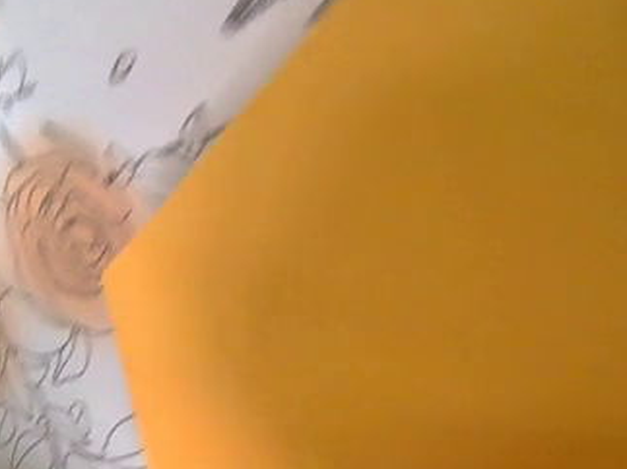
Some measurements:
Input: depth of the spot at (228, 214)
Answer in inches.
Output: That's 3.4 inches.
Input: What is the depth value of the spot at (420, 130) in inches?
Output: 2.7 inches, roughly.
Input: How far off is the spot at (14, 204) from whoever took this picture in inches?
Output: It's 4.4 inches away.
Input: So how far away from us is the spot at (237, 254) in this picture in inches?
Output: Approximately 3.4 inches.
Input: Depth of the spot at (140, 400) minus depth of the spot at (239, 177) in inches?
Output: I'd say 1.0 inches.
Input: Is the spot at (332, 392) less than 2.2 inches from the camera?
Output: no
